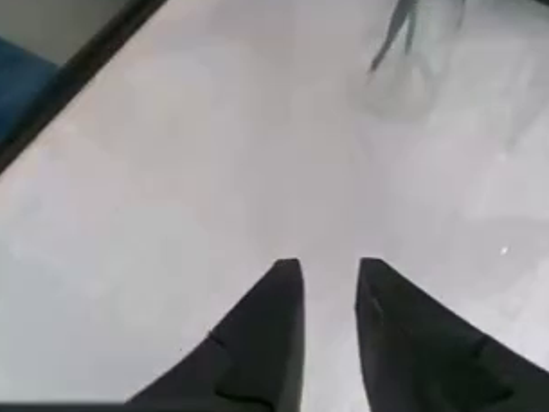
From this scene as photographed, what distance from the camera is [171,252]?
1.037 ft

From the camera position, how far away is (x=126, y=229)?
1.056 feet

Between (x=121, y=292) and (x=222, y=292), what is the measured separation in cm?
5.3

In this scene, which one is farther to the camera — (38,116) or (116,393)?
(38,116)

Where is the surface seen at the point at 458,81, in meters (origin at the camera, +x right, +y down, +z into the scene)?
(0.117, -0.079, 0.368)

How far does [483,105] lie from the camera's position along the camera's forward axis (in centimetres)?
36.0

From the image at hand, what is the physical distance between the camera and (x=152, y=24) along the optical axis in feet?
1.27

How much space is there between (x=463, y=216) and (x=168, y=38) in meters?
0.22

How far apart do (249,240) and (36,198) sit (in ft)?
0.41

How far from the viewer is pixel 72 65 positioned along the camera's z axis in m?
0.37

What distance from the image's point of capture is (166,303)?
30.3 centimetres

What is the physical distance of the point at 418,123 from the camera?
0.35 meters

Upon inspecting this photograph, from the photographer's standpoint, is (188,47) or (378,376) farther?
(188,47)

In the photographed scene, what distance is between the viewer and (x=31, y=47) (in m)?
1.43

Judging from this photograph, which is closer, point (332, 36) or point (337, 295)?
point (337, 295)

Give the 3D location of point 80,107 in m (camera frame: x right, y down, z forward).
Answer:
(-0.120, -0.061, 0.358)

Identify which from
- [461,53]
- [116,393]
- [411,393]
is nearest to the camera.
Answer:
[411,393]

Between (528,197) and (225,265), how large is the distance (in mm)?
176

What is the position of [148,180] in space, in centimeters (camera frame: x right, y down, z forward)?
(-7.2, -1.5, 33.5)

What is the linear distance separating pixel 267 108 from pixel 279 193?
59 mm

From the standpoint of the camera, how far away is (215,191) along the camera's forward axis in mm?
333

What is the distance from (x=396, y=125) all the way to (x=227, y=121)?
10.3cm

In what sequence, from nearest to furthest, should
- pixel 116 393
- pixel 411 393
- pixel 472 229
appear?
pixel 411 393 < pixel 116 393 < pixel 472 229
